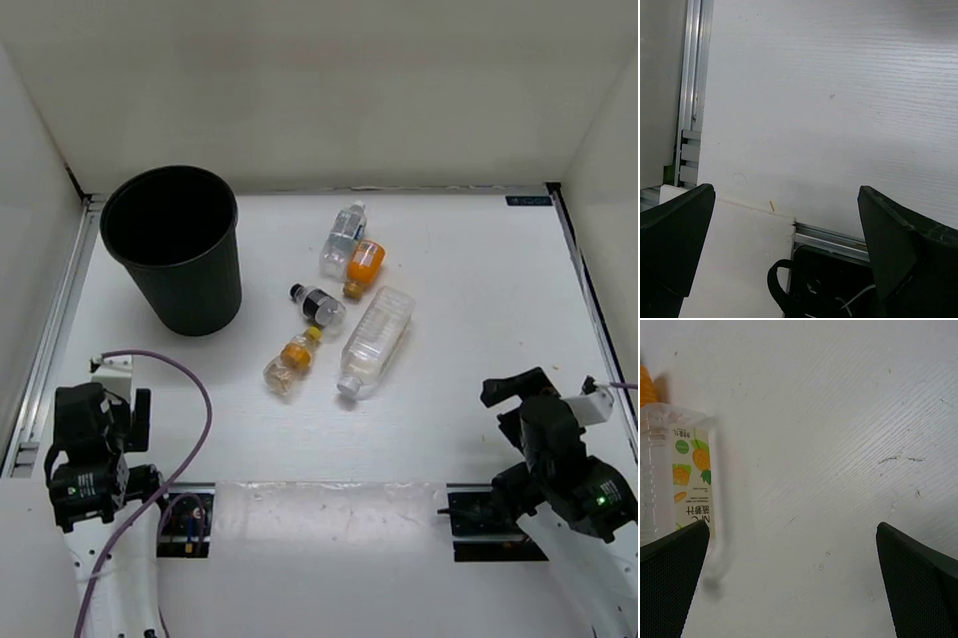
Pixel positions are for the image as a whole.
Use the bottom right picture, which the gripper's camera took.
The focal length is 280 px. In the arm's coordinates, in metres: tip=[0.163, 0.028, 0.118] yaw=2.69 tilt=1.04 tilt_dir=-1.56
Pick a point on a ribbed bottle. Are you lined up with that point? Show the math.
Ribbed bottle: at (653, 479)
Going straight down, the gripper lands at: (875, 516)
Error right in the image: about -0.222 m
Error up in the image: about 0.034 m
Image right, in the arm's axes = (cos(yaw), sin(yaw)) = (cos(2.69), sin(2.69)) = (-0.900, 0.436)
Image up, in the arm's axes = (-sin(yaw), cos(yaw)) = (-0.436, -0.900)
Move = error right * image right + error up * image up = -0.222 * (-0.900, 0.436) + 0.034 * (-0.436, -0.900) = (0.185, -0.127) m
Target = tip + move = (0.163, 0.028) + (0.185, -0.127) = (0.348, -0.099) m
Length of the move = sqrt(0.185^2 + (-0.127)^2) = 0.224 m
Lined up (within 0.02 m)? 0.224 >= 0.02, so no
